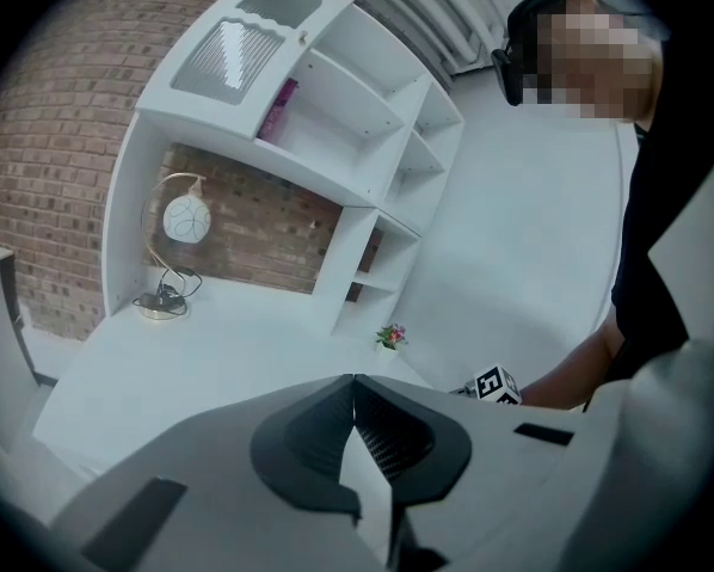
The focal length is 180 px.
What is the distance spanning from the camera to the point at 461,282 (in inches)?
30.80

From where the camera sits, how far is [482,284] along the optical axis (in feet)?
2.317

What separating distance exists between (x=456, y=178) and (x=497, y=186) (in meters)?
0.238

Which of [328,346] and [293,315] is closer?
[328,346]

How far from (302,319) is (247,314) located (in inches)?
9.02

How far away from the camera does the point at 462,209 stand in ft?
2.665

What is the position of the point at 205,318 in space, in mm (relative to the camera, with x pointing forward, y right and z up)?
(468, -481, -105)

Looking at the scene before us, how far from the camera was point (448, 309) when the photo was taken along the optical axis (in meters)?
0.811

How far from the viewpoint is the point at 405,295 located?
3.316 feet

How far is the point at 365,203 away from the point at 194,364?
67.4cm

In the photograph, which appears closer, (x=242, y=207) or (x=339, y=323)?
(x=242, y=207)

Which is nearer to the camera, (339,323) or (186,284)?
(186,284)

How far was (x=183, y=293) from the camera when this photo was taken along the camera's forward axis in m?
0.483

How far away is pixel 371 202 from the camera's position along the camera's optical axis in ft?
1.836

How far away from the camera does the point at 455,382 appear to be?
71.5cm

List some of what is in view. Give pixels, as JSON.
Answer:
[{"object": "round lamp", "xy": [185, 222]}]

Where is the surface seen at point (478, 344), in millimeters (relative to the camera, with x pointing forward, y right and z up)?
(681, 525, -254)

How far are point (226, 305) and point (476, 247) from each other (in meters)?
1.092
